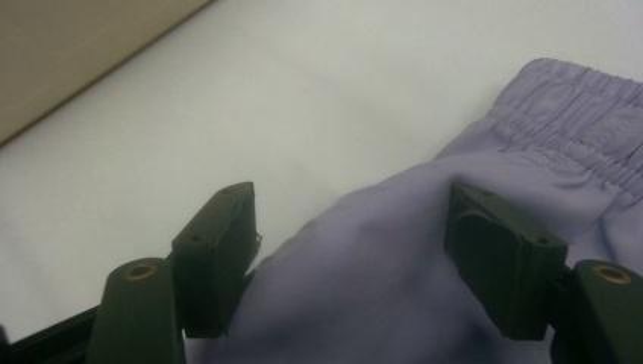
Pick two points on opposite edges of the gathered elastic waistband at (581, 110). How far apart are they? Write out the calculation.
Physical size ~ 3.2 cm
Edge pixels: (565, 154), (596, 72)
Size in pixels = sqrt((596 - 565)**2 + (154 - 72)**2) = 88 px
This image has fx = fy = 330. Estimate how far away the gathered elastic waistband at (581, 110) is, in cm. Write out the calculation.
Depth = focal length * physical size / size in pixels = 330 * 3.2 / 88 = 12.0 cm
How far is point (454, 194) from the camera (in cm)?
9.5
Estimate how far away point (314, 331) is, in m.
0.093
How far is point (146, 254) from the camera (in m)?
0.139
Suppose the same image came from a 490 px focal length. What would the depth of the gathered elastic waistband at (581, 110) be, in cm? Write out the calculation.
Depth = focal length * physical size / size in pixels = 490 * 3.2 / 88 = 17.8 cm
